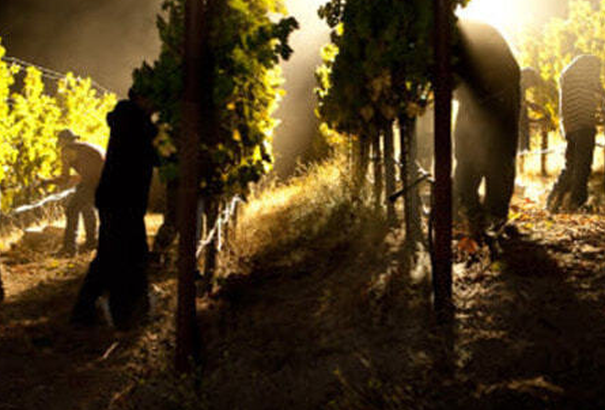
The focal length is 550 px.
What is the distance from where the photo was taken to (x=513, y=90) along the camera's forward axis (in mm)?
5643

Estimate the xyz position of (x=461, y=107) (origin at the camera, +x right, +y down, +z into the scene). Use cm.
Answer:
(177, -108, 597)

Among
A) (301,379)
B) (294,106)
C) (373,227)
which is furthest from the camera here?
(294,106)

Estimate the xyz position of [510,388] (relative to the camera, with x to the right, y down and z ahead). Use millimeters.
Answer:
(1151, 1007, 3084)

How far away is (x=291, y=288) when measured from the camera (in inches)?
226

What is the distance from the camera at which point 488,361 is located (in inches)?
134

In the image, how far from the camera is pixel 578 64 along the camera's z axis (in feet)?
26.5

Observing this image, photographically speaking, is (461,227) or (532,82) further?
(532,82)

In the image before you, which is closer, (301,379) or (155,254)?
(301,379)

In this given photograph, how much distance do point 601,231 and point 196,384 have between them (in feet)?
13.2

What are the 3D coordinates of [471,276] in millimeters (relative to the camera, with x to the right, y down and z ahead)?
(1411, 587, 4601)

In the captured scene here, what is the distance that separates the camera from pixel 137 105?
16.9 feet

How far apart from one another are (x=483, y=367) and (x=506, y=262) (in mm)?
1553

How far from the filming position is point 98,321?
18.7ft

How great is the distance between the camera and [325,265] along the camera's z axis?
245 inches

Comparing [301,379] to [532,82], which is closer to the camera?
[301,379]

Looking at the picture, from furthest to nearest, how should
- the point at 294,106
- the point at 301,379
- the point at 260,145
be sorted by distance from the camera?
the point at 294,106, the point at 260,145, the point at 301,379

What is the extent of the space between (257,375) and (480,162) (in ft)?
11.2

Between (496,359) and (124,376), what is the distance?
2.81 meters

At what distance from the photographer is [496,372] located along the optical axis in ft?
10.8

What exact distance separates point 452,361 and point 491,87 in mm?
3229

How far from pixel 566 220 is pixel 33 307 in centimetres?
615

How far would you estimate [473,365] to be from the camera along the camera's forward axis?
11.1 ft
